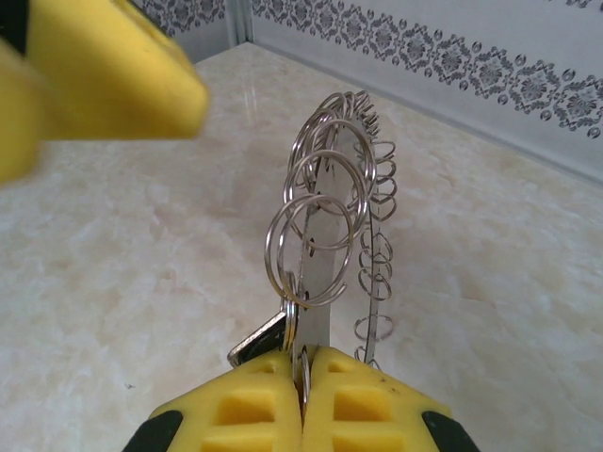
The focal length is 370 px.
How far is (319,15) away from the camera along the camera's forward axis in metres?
0.66

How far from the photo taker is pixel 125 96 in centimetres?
10.4

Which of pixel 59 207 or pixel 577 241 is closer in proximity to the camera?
pixel 577 241

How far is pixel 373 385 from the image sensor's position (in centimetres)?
7.1

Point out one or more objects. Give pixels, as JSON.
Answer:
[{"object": "keyring", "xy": [321, 202]}]

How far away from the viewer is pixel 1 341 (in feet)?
1.08

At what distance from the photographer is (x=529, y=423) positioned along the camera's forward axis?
0.28 metres

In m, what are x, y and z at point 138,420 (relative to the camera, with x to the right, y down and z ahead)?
(-0.128, 0.149, 0.287)

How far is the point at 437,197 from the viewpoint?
452 millimetres

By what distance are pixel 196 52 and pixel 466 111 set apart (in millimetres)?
533

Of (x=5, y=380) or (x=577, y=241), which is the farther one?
(x=577, y=241)

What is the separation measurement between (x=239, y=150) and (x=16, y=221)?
0.918 ft

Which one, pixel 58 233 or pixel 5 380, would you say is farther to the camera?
pixel 58 233

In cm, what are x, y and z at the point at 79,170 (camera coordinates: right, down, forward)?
(-29.4, -7.8, 48.6)

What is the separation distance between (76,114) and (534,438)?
1.161 feet

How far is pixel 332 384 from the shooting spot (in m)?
0.07

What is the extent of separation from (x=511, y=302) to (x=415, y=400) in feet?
1.13

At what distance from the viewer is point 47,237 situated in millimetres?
409
